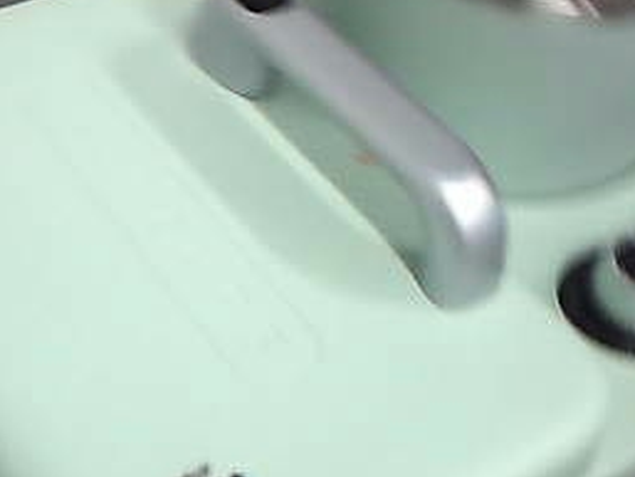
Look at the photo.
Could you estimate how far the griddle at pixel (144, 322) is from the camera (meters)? approximately 0.318 m
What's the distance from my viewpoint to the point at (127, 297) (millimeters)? approximately 324 mm
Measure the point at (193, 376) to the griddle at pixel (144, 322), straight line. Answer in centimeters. approximately 2.4 cm
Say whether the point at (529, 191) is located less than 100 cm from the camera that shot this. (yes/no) yes
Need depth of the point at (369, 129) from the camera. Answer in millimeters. approximately 331 mm
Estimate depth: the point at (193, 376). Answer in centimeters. approximately 30.7 cm
